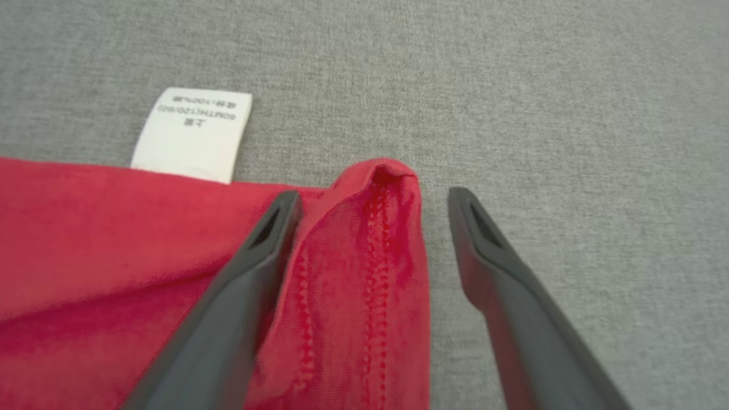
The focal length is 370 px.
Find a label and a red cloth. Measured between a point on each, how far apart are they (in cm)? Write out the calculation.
Label: at (190, 139), depth ~ 10.6 cm
Red cloth: at (54, 259), depth ~ 8.7 cm
Gap in the image plane ~ 4.0 cm
Depth gap = 10.6 - 8.7 = 1.9 cm
Distance = sqrt(gap in the image plane**2 + depth gap**2) = sqrt(4.0**2 + 1.9**2) = 4.4 cm
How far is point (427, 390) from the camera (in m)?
0.09
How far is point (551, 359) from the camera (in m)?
0.06
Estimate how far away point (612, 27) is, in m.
0.18
